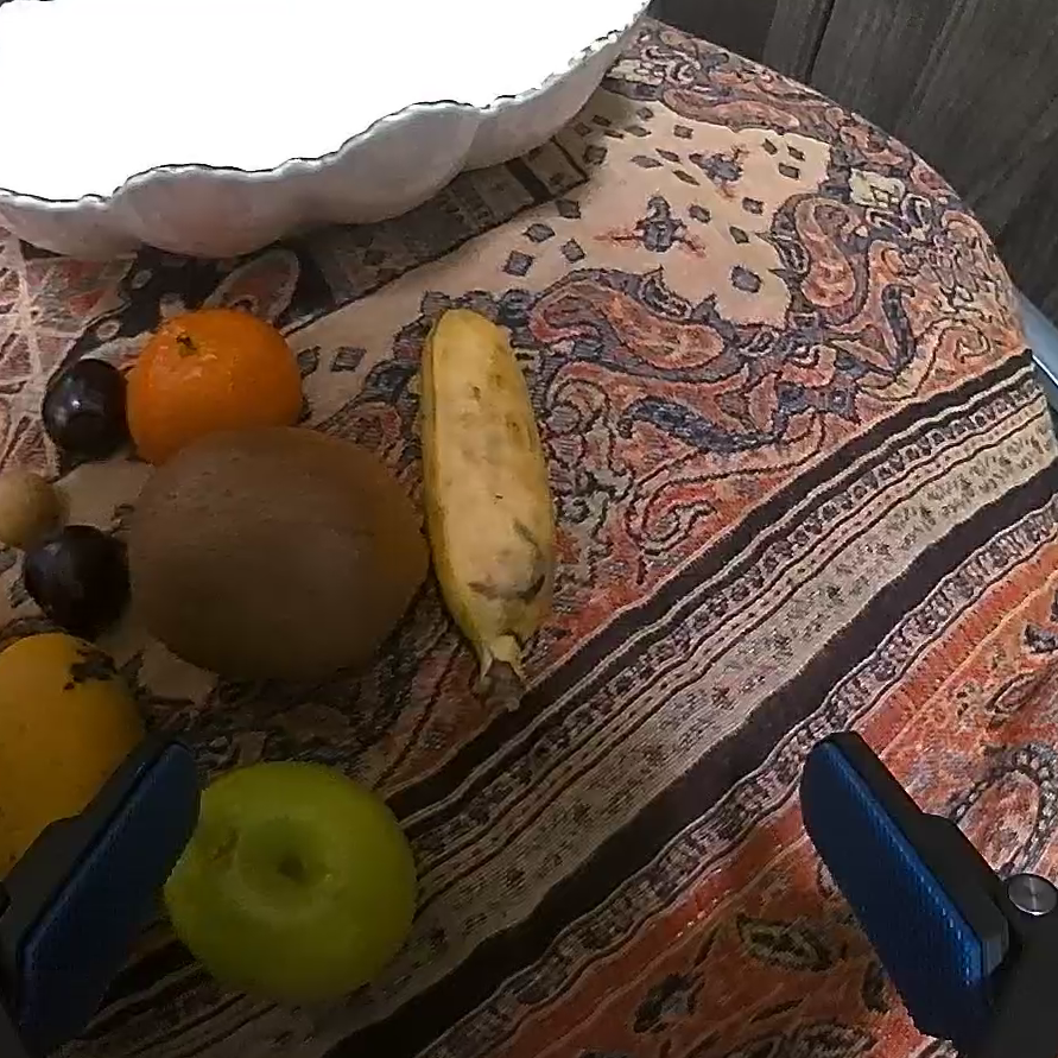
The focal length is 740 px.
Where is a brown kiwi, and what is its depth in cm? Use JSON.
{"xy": [280, 556], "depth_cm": 13.4}
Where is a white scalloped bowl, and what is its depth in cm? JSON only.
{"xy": [221, 89], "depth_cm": 26.6}
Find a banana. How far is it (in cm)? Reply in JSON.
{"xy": [485, 464], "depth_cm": 16.5}
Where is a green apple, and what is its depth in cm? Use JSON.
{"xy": [293, 882], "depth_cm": 11.0}
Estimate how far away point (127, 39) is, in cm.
26.4
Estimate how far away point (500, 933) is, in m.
0.140
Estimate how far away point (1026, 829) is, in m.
0.132
